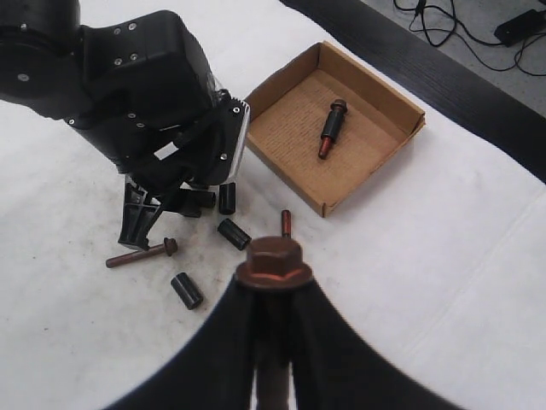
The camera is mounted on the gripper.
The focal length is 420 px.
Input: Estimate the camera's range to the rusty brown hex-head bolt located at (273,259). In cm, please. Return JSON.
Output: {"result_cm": 10.3}
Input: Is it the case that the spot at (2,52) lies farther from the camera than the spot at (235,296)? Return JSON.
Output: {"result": true}
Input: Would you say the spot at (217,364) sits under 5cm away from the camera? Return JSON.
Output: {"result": false}
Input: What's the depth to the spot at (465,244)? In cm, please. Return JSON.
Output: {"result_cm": 42.9}
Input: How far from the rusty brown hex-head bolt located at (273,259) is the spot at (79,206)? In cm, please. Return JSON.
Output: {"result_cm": 43.2}
